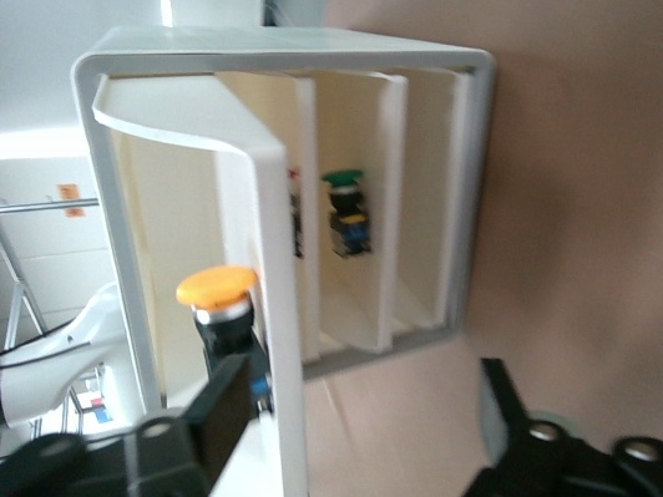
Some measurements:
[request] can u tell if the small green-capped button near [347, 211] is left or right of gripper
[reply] left
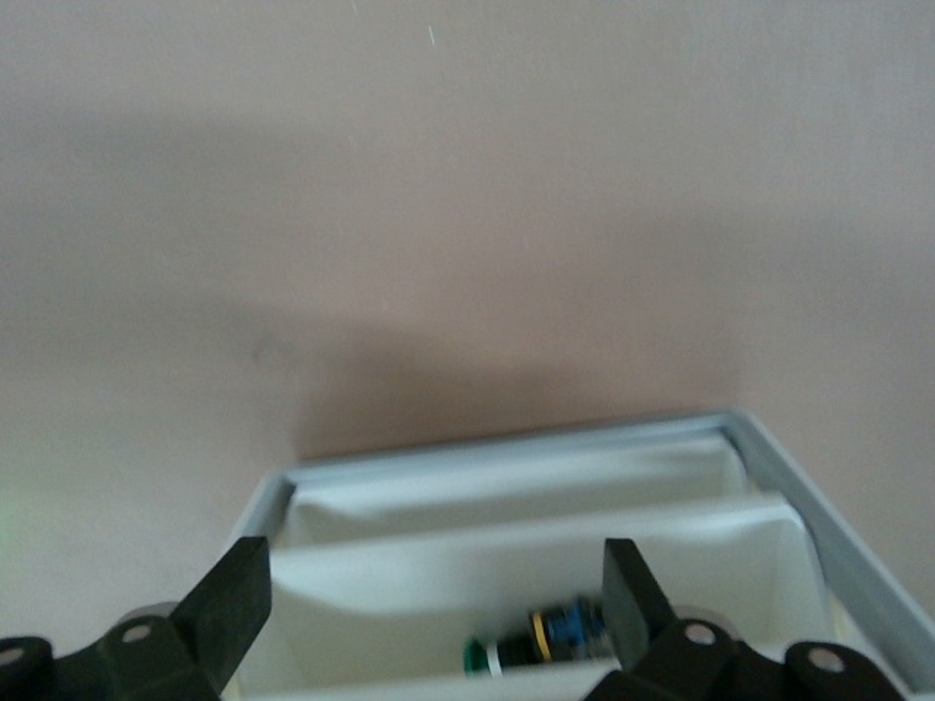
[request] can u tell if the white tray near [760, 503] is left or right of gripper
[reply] right
